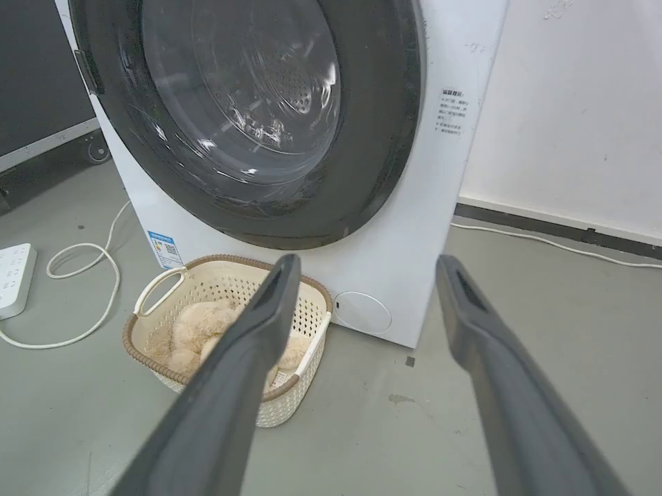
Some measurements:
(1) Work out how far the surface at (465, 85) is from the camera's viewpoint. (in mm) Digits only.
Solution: 339
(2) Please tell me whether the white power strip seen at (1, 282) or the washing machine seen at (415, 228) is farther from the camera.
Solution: white power strip
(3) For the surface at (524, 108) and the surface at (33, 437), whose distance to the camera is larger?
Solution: surface at (524, 108)
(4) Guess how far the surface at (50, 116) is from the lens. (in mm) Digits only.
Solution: 1082
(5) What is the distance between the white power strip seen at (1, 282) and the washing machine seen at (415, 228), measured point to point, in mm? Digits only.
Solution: 941
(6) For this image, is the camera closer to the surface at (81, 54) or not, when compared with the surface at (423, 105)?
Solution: no
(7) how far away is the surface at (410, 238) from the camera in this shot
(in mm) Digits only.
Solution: 483
